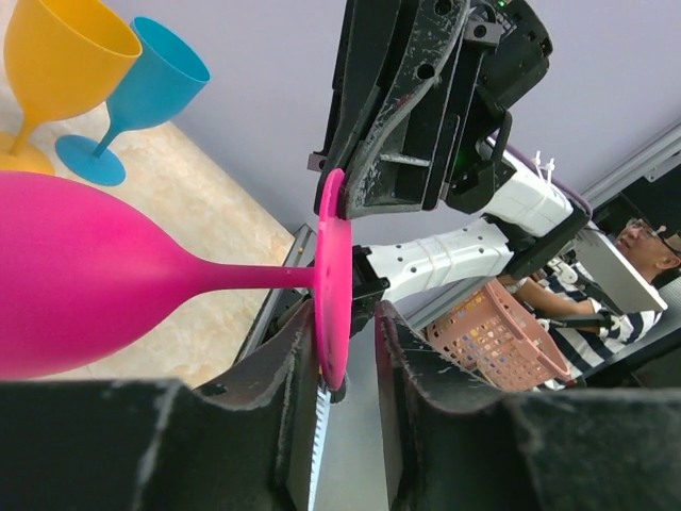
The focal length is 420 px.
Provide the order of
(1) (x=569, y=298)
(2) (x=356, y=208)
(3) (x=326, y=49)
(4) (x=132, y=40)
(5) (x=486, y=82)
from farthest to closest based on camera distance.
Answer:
(1) (x=569, y=298) > (3) (x=326, y=49) > (4) (x=132, y=40) > (5) (x=486, y=82) > (2) (x=356, y=208)

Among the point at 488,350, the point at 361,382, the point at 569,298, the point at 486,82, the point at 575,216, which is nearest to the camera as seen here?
the point at 486,82

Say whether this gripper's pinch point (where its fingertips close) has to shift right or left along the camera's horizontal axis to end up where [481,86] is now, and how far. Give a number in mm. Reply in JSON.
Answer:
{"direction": "right", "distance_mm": 85}

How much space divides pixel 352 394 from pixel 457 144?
42.5 centimetres

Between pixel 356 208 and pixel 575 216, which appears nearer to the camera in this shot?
pixel 356 208

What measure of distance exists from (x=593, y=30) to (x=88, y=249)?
73.0 cm

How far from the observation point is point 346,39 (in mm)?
201

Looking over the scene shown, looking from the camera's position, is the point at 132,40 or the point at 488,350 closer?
the point at 132,40

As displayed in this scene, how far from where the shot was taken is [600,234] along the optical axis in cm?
84.8

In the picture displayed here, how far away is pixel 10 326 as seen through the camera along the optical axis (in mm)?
119

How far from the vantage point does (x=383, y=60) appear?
179 millimetres

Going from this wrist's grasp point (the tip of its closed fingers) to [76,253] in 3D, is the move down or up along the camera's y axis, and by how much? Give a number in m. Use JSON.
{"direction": "up", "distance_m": 0.020}

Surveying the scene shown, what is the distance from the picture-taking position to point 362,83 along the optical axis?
0.17 metres

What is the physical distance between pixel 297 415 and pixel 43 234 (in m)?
0.09

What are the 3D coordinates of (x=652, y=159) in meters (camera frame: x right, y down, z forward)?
(0.496, -0.157, 0.664)

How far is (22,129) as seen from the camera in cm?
36.9

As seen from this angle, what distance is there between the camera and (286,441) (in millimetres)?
76

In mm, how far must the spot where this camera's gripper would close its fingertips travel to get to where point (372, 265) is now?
312

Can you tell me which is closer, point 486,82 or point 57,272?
point 57,272

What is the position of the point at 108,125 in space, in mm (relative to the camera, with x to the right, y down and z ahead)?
(-308, -170, 533)

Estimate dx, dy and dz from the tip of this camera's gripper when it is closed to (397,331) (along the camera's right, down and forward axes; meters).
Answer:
(0.013, 0.001, -0.040)

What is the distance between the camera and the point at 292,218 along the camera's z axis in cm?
78.0

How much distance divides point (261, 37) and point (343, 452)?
0.60 metres

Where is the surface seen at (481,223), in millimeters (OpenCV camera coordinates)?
(175, -43, 537)

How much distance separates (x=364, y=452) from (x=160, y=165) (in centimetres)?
45.9

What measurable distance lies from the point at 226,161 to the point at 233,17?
8.94 inches

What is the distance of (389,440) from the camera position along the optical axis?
0.10 meters
